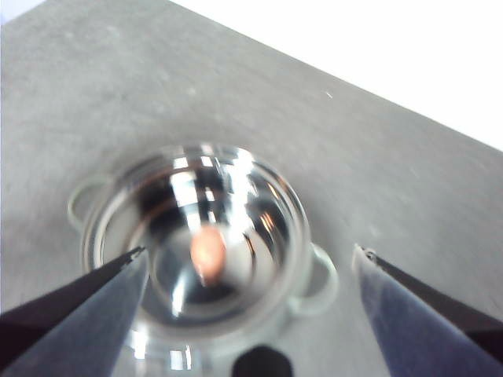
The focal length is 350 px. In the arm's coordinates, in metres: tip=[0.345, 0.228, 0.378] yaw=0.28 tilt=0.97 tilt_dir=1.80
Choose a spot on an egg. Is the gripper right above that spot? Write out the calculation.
Egg: pixel (209, 247)
Where the gripper would land: (231, 374)
Gap right in the image ≈ -0.034 m
Gap up in the image ≈ 0.115 m
Image right, in the arm's axes = (cos(yaw), sin(yaw)) = (cos(0.28), sin(0.28)) = (0.961, 0.276)
Image up, in the arm's axes = (-sin(yaw), cos(yaw)) = (-0.276, 0.961)
Move = gap right × image right + gap up × image up = -0.034 × (0.961, 0.276) + 0.115 × (-0.276, 0.961) = (-0.064, 0.101) m
Target = tip + move = (0.345, 0.228) + (-0.064, 0.101) = (0.281, 0.329) m
Distance to move = √((-0.064)² + 0.101²) = 0.120 m
Lined up (within 0.02 m)? 0.120 ≥ 0.02, so no
